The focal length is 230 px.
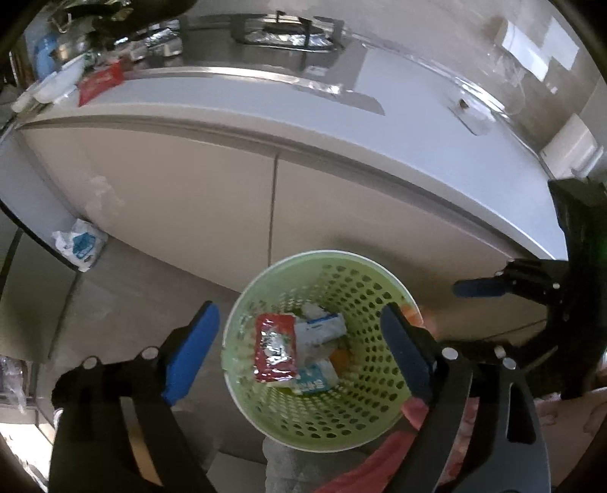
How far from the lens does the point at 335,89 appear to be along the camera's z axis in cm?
23.7

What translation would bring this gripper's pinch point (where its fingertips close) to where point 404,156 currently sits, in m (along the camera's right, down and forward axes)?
(0.102, -0.122, 0.068)

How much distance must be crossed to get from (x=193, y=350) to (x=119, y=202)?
26.09 inches

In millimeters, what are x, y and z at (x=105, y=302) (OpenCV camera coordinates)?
(-966, 280, 836)

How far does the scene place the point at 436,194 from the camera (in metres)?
0.207

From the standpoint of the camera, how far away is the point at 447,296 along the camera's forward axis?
0.389m

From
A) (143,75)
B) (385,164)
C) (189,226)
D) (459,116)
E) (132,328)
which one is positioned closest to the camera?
(385,164)

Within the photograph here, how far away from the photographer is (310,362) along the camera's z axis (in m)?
0.414

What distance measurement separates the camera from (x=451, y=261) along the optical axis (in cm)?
30.4

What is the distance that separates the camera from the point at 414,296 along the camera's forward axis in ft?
1.437

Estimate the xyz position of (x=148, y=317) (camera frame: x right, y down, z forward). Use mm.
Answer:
(-679, 320, 858)

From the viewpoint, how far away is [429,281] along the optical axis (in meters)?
0.373

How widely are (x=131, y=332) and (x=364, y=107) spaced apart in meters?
1.163

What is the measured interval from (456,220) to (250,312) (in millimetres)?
299

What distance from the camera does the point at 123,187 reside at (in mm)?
426

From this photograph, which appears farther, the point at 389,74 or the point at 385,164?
the point at 389,74

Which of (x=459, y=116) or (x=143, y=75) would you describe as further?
(x=459, y=116)

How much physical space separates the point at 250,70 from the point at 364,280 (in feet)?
1.123

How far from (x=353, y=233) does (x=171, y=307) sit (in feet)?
2.961

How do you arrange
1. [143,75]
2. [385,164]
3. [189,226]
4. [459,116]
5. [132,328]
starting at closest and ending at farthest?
[385,164], [143,75], [459,116], [189,226], [132,328]

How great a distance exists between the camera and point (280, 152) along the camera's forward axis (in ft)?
0.825

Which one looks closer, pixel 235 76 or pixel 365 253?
pixel 235 76

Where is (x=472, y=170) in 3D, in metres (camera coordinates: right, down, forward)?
(0.215, -0.094, 0.220)

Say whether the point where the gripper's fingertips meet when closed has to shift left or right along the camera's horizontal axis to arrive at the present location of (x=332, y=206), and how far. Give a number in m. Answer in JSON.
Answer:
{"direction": "right", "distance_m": 0.042}

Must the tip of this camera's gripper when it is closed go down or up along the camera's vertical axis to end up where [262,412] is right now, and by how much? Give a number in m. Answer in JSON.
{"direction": "down", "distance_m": 0.174}

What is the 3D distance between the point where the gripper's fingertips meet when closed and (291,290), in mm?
266

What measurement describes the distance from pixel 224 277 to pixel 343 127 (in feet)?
2.263
